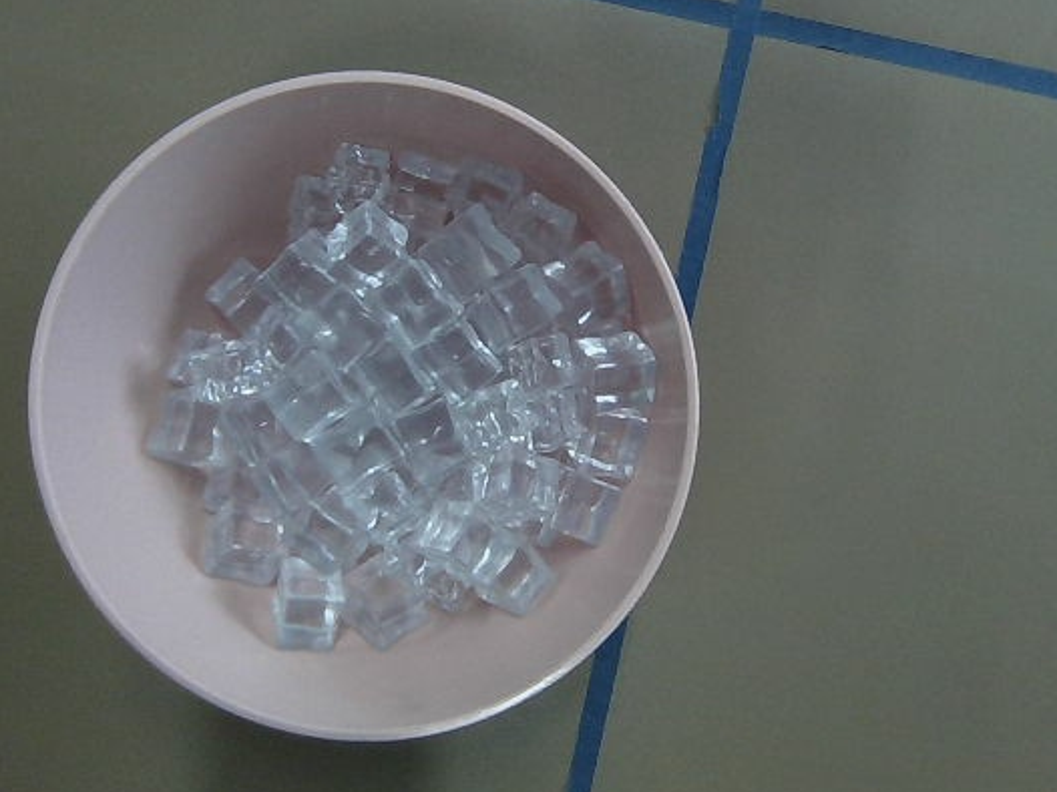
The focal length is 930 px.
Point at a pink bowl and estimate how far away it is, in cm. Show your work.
Location: (199, 202)
Edge pixels: (31, 406), (698, 406)
Size in the image = 698 - 31 = 667 px
Real size ~ 20.1 cm
Depth = focal length * real size / size in the image = 930 * 20.1 / 667 = 28.0 cm
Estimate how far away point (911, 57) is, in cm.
37.4
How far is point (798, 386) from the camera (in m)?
0.376
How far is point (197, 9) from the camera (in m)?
0.372
